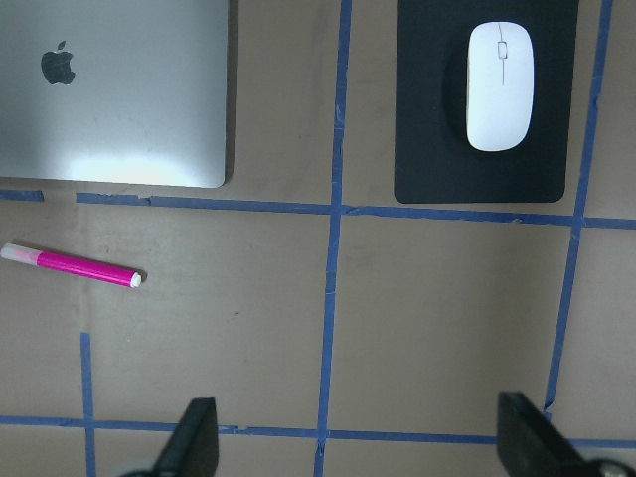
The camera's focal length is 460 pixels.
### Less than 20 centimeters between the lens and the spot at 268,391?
nope

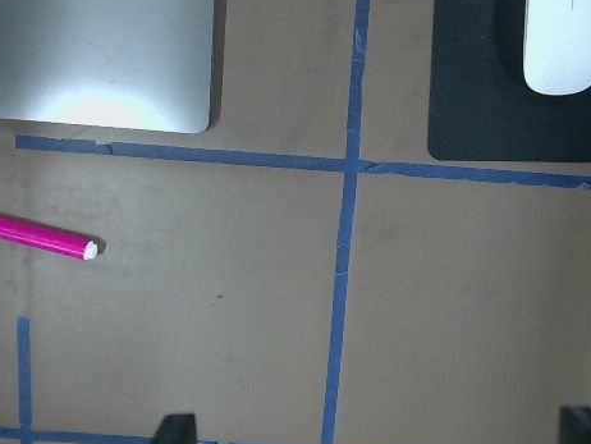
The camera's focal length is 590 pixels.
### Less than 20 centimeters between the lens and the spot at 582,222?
nope

